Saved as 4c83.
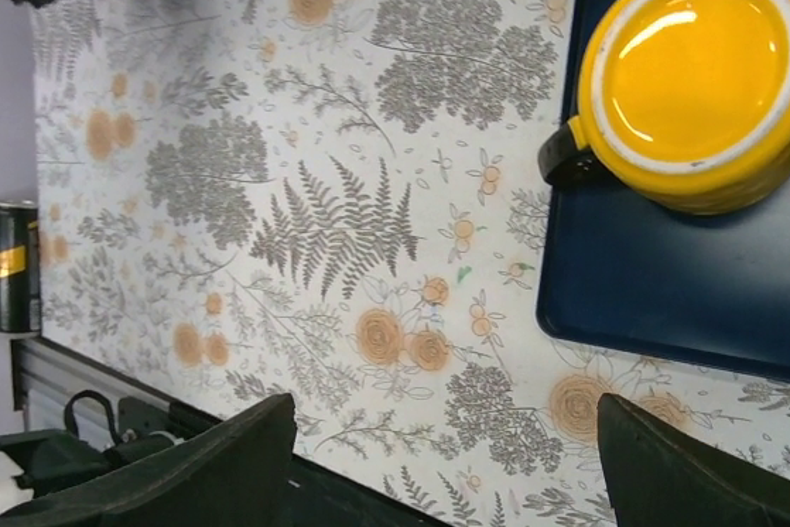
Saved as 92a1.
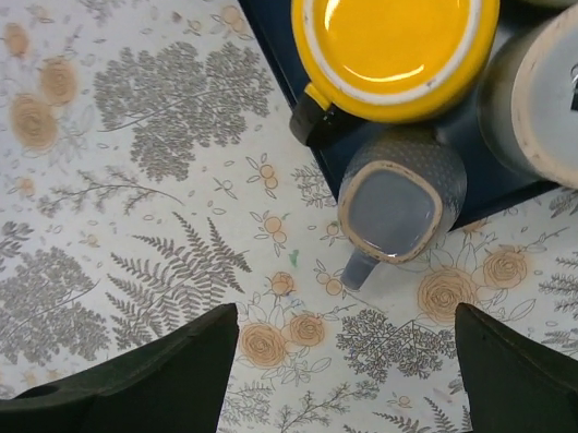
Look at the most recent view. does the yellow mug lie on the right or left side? Right
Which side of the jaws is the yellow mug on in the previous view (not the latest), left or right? Right
